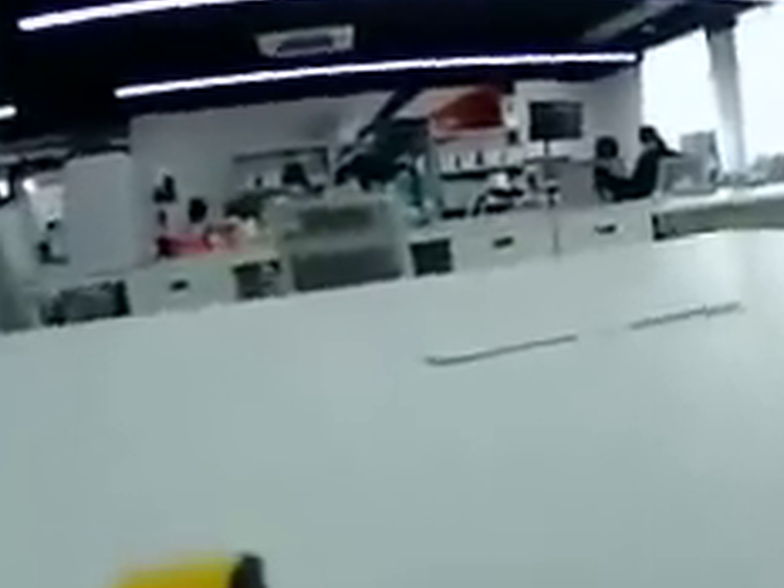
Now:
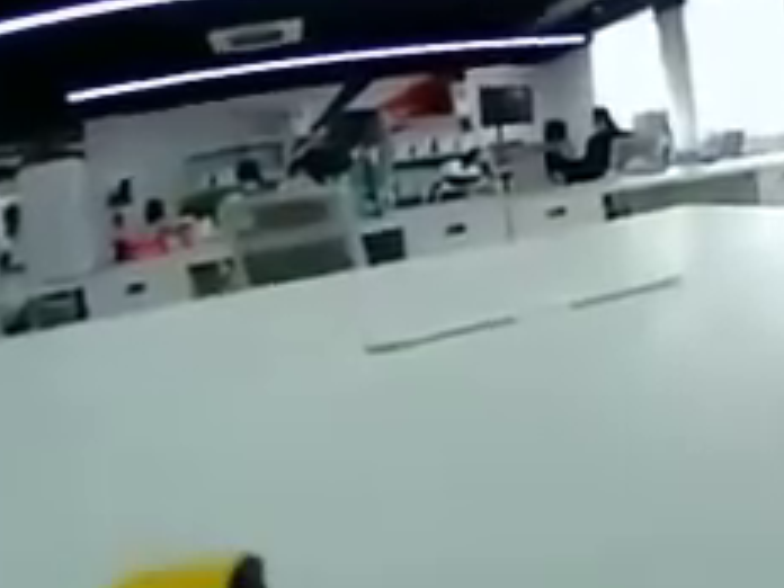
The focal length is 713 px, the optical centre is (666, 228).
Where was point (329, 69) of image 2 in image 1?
[378, 77]
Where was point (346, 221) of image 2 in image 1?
[393, 229]
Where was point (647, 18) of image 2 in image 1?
[698, 39]
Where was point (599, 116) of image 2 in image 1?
[647, 135]
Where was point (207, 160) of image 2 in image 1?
[254, 161]
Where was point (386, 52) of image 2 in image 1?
[436, 63]
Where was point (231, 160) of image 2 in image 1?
[278, 163]
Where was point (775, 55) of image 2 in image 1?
out of view
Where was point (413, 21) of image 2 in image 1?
[464, 33]
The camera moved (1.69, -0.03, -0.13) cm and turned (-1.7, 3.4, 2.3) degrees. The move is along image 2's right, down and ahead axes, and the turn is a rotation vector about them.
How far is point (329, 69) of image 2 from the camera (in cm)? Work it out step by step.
Same point in image 1: (378, 77)
Lens distortion: too large to triangulate
Depth ≈ 588.0 cm
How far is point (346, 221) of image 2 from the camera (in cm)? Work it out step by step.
Same point in image 1: (393, 229)
Lens distortion: too large to triangulate
Depth ≈ 202.4 cm
